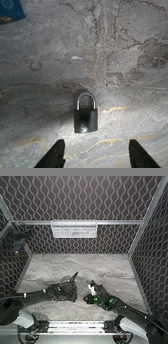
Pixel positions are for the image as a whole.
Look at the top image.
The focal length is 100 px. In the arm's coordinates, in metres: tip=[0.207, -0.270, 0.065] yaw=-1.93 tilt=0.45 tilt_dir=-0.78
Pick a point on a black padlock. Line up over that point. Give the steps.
Black padlock: at (85, 120)
Spot straight below the gripper: (89, 126)
Offset right in the picture ≈ -0.005 m
Offset up in the picture ≈ 0.009 m
Picture right, in the arm's axes = (cos(yaw), sin(yaw)) = (cos(-1.93), sin(-1.93)) = (-0.352, -0.936)
Picture up, in the arm's axes = (-sin(yaw), cos(yaw)) = (0.936, -0.352)
Move = offset right * picture right + offset up * picture up = -0.005 * (-0.352, -0.936) + 0.009 * (0.936, -0.352) = (0.010, 0.002) m
Target = tip + move = (0.207, -0.270) + (0.010, 0.002) = (0.217, -0.268) m
Length of the move = sqrt(0.010^2 + 0.002^2) = 0.010 m
Lined up to begin with (within 0.02 m)? 0.010 < 0.02, so yes
